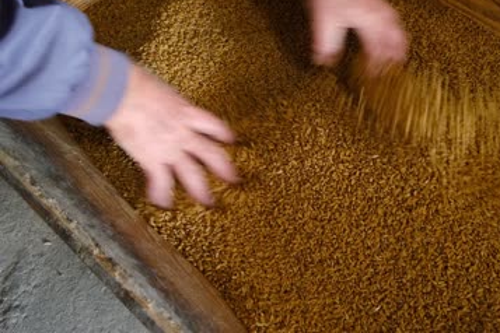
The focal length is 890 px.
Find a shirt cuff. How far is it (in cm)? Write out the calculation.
Location: (101, 87)
Edges: (86, 121), (118, 52)
Apparent span = sqrt((118 - 86)^2 + (121 - 52)^2) = 76 px
Physical span ≈ 9.5 cm
Depth = focal length * physical span / apparent span = 890 * 9.5 / 76 = 111.2 cm
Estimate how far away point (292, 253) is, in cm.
118.2
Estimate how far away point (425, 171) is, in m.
1.22
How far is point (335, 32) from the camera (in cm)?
129.0
